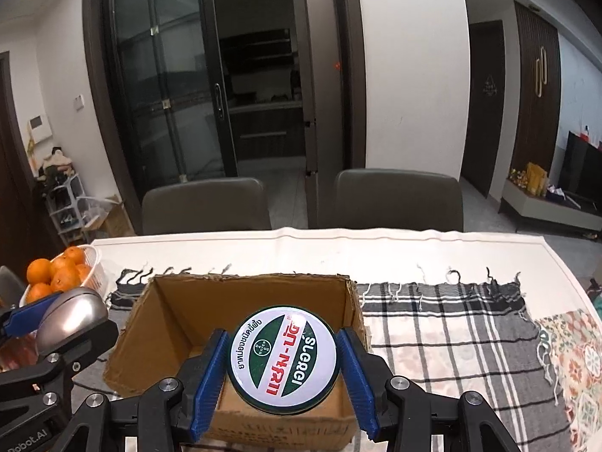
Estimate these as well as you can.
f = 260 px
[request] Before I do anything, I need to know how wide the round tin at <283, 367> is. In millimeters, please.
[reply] 45 mm
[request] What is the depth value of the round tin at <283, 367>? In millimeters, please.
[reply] 100 mm, roughly.
